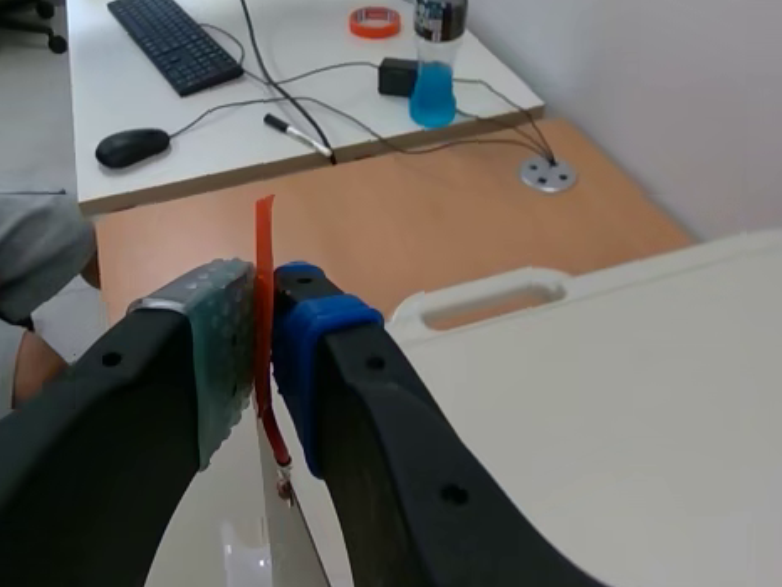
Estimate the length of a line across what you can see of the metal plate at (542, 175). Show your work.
True span: about 7.3 cm
Edge pixels: (520, 170), (576, 181)
Span in the image = sqrt((576 - 520)^2 + (181 - 170)^2) = 57 px
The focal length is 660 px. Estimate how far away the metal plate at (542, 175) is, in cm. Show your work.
Distance from the camera = focal length * true span / span in the image = 660 * 7.3 / 57 = 84.5 cm
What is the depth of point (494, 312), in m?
0.458
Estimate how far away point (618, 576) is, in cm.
32.0
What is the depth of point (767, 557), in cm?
32.3
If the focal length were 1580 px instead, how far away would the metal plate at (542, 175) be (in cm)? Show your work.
Distance from the camera = focal length * true span / span in the image = 1580 * 7.3 / 57 = 202.4 cm
